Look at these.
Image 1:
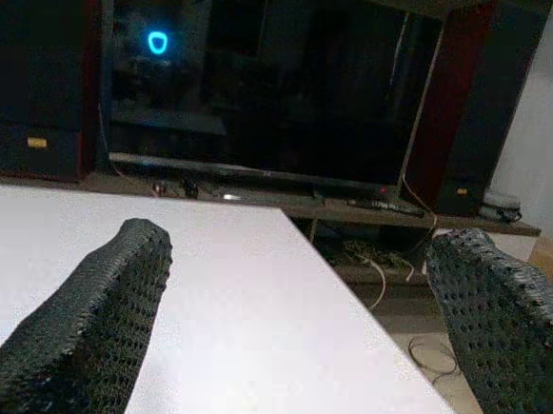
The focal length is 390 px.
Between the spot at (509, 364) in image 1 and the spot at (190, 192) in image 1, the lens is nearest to the spot at (509, 364) in image 1.
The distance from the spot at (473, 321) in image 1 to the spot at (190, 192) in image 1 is 112.9 centimetres.
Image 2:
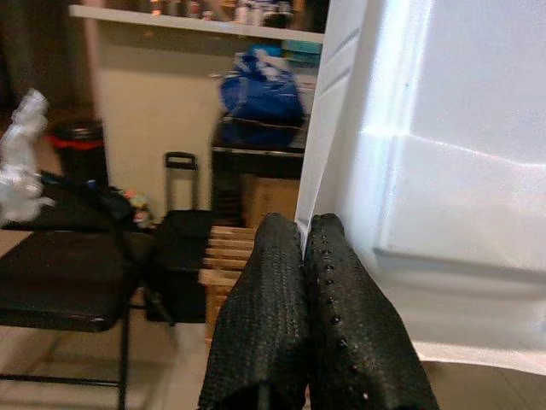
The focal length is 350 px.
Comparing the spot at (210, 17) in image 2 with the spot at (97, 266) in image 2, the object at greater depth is the spot at (210, 17) in image 2.
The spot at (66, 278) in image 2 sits 81.1 centimetres from the camera.
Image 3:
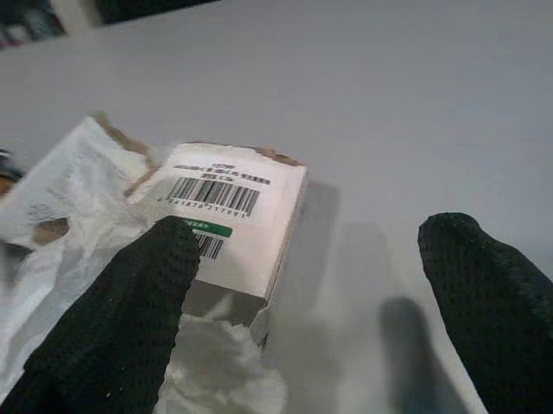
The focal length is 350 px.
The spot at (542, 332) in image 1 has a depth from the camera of 6.3 centimetres.
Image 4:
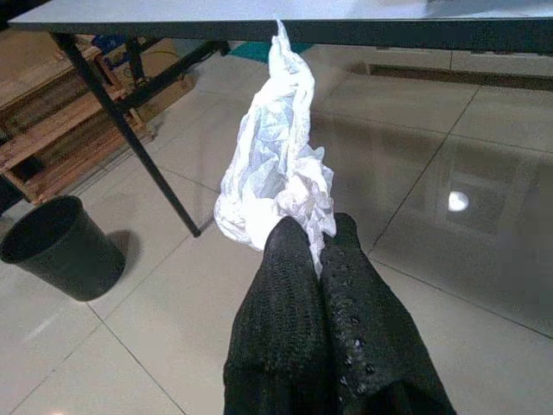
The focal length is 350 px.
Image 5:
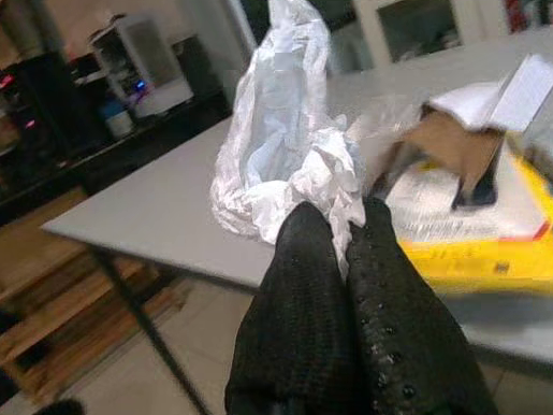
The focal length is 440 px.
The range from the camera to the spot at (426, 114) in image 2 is 9.8 centimetres.
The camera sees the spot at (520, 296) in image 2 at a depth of 10.7 centimetres.
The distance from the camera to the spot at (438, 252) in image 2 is 9.6 centimetres.
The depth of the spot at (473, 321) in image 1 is 8.3 centimetres.
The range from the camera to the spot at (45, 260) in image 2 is 85.1 centimetres.
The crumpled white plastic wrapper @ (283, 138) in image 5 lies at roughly 13.6 centimetres from the camera.
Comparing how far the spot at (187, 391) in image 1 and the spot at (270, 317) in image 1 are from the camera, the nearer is the spot at (187, 391) in image 1.
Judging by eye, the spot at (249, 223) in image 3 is 12.7 centimetres from the camera.
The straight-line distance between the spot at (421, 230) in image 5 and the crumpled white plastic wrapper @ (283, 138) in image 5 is 15.3 centimetres.
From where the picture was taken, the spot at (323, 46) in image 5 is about 13.6 centimetres away.
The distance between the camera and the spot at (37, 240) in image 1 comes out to 52.3 centimetres.
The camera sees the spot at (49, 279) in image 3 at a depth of 11.3 centimetres.
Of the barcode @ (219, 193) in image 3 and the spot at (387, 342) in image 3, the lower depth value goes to the spot at (387, 342) in image 3.
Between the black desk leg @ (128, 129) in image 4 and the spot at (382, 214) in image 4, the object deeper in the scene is the spot at (382, 214) in image 4.
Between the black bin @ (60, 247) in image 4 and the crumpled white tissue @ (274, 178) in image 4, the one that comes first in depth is the crumpled white tissue.
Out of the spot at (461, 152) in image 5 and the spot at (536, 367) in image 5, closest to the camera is the spot at (536, 367) in image 5.
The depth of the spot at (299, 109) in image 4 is 12.4 centimetres.
